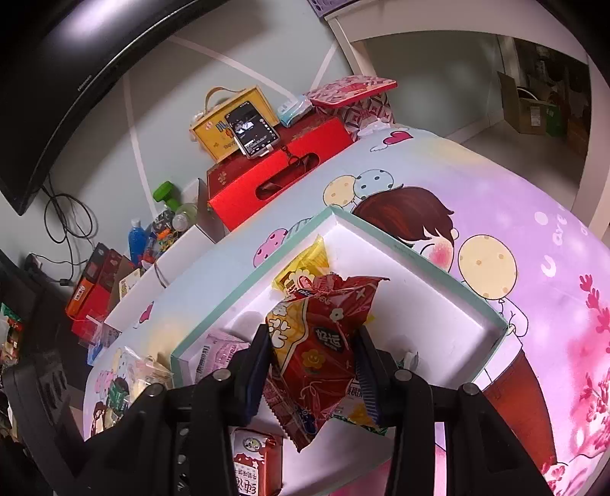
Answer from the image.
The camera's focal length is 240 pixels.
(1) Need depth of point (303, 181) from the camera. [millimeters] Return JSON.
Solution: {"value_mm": 394}
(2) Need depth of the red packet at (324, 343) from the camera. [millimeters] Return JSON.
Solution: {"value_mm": 104}
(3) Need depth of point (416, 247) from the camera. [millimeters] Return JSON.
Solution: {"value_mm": 215}
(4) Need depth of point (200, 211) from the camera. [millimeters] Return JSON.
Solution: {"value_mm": 485}
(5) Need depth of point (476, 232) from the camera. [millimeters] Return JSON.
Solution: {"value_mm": 189}
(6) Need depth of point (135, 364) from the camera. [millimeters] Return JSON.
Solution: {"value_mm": 228}
